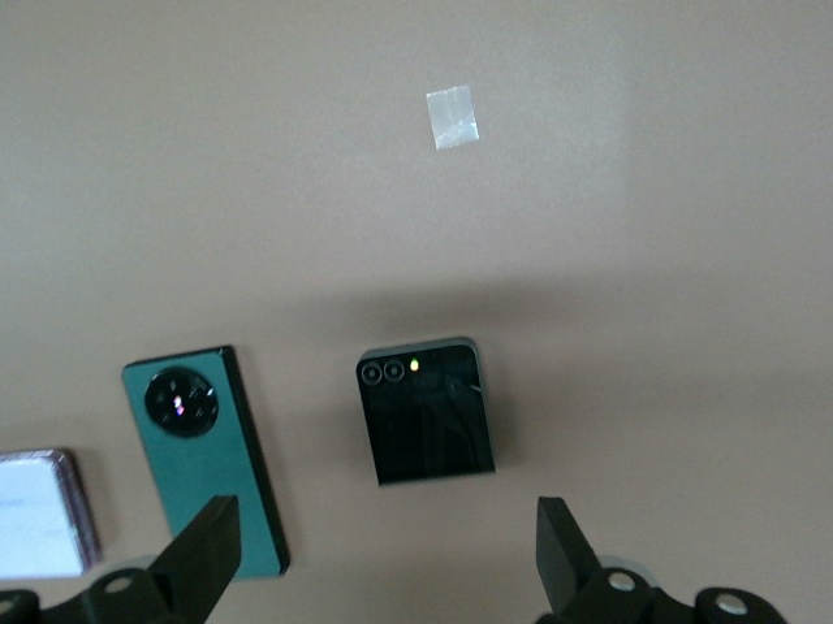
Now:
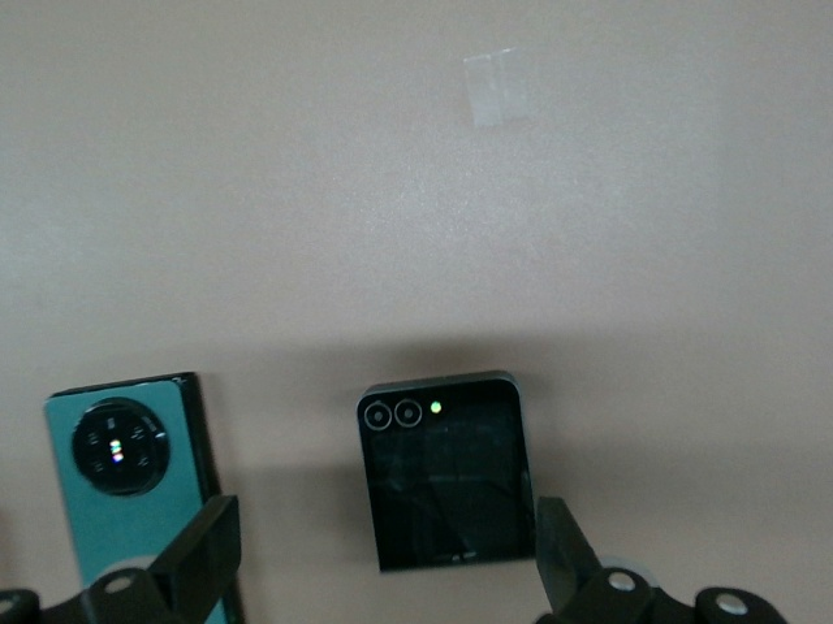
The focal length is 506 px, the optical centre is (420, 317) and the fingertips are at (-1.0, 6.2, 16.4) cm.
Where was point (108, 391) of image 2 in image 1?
[168, 362]
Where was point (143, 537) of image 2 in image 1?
[204, 468]
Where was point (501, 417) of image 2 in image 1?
[463, 371]
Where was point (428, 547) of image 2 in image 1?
[414, 467]
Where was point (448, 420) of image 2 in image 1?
[424, 374]
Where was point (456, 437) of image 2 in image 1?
[430, 387]
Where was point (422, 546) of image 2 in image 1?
[409, 467]
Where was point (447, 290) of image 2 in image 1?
[420, 276]
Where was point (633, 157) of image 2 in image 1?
[560, 170]
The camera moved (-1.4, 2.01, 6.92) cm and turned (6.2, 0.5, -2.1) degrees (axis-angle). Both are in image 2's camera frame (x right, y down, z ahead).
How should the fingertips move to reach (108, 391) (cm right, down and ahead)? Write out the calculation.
In image 1: (168, 362)
Lens distortion: small
Corrected for the turn = (168, 362) rotated by (-6.2, -0.5, 2.1) degrees = (156, 409)
Disparity in x = 156 − 108 = 48 px
Pixels from centre = 156 − 420 = -264 px
Depth = (focal length × move right − pixels from centre × move ahead) ÷ disparity = (506 × (-1.4) − (-264) × 6.92) ÷ 48 = (-708.4 − (-1826.88)) ÷ 48 = 1118.48 ÷ 48 = 23.3 cm
Right of the camera ≈ -14.5 cm
Down from the camera ≈ 3.5 cm
Offset = (right, down, depth) − fingertips = (-14.5, 3.5, 23.3) − (-1.0, 6.2, 16.4) = (-13.5, -2.7, 6.9) cm
Would the fingertips close on that exact spot? no
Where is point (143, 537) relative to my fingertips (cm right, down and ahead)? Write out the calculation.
In image 1: (204, 468)
Lens distortion: small
Corrected for the turn = (204, 468) rotated by (-6.2, -0.5, 2.1) degrees = (184, 522)
Disparity in x = 184 − 143 = 41 px
Pixels from centre = 184 − 420 = -236 px
Depth = (focal length × move right − pixels from centre × move ahead) ÷ disparity = (506 × (-1.4) − (-236) × 6.92) ÷ 41 = (-708.4 − (-1633.12)) ÷ 41 = 924.72 ÷ 41 = 22.6 cm
Right of the camera ≈ -12.6 cm
Down from the camera ≈ 9.9 cm
Offset = (right, down, depth) − fingertips = (-12.6, 9.9, 22.6) − (-1.0, 6.2, 16.4) = (-11.6, 3.7, 6.2) cm
Would the fingertips close on that exact spot? no
